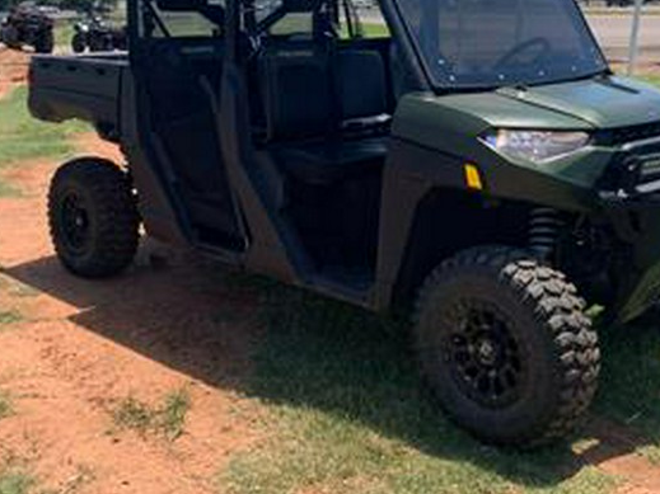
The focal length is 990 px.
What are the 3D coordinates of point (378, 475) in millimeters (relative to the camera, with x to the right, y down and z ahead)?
(177, 828, 3668)

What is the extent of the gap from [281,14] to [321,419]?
6.71 feet

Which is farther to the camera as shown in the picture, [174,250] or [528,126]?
[174,250]

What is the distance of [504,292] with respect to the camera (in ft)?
12.1

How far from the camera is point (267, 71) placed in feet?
15.3

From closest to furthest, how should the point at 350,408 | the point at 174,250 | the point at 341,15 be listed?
the point at 350,408, the point at 341,15, the point at 174,250

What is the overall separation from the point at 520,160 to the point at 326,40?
168 centimetres

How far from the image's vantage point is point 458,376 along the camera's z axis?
3956 mm

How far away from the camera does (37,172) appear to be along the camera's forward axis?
9.65 metres

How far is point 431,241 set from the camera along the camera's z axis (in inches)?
164

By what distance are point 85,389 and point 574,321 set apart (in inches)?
86.9

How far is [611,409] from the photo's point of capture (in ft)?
13.8

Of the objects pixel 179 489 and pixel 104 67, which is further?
pixel 104 67

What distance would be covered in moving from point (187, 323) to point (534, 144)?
7.73ft

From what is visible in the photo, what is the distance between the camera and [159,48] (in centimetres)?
525

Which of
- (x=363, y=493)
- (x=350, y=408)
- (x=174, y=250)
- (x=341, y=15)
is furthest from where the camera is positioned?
(x=174, y=250)

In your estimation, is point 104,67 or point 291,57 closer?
point 291,57

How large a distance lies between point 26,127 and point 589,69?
9688 mm

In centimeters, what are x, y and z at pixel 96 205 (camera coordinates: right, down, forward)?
(-135, -25, 584)

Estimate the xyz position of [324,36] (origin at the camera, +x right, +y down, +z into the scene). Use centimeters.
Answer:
(-3, -106, 496)

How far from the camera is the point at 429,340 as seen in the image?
4.01 meters

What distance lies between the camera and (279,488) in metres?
3.61

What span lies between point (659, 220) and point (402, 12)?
4.37 feet
